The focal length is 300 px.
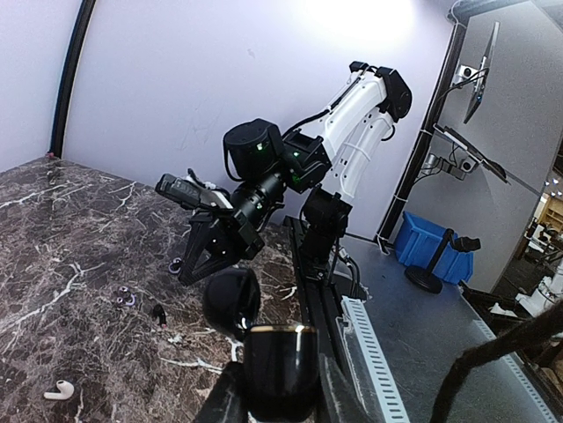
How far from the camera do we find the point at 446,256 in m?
0.719

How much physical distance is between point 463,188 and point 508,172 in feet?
0.803

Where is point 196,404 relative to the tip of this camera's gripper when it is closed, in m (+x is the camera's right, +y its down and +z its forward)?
(-0.079, 0.135, 0.160)

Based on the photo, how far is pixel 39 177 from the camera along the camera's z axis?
54.6 centimetres

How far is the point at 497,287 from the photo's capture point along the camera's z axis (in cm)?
120.5

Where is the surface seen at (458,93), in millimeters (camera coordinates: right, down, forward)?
(607, -391, 812)

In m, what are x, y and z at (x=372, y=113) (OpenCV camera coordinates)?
(0.183, -0.185, 0.521)

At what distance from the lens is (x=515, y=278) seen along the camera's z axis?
3.113 metres

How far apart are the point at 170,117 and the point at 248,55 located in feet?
0.846

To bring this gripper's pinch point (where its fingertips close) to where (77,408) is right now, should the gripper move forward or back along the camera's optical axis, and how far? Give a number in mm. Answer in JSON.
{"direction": "forward", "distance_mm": 101}

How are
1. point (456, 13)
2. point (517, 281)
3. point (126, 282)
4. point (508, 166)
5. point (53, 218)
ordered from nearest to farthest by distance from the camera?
1. point (126, 282)
2. point (53, 218)
3. point (456, 13)
4. point (508, 166)
5. point (517, 281)

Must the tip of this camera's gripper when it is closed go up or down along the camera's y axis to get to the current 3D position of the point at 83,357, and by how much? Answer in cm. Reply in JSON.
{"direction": "down", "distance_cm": 9.6}

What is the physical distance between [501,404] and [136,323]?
0.571 metres

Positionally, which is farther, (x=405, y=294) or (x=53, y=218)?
(x=405, y=294)

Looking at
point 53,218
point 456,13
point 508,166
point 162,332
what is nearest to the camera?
point 162,332

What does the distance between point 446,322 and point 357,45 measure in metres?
0.691

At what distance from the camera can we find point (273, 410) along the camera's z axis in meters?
0.068

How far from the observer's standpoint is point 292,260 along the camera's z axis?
60.7cm

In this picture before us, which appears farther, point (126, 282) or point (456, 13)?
point (456, 13)

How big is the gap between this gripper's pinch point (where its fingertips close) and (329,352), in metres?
0.331

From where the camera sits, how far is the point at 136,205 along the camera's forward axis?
60.1 cm

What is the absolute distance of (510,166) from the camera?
97.0cm

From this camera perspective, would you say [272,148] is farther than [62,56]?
No

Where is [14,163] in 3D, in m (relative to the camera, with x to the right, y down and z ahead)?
(-0.667, -0.127, 0.569)

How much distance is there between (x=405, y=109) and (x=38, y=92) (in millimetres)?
882

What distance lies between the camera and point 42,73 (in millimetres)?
563

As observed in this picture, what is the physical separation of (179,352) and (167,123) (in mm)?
612
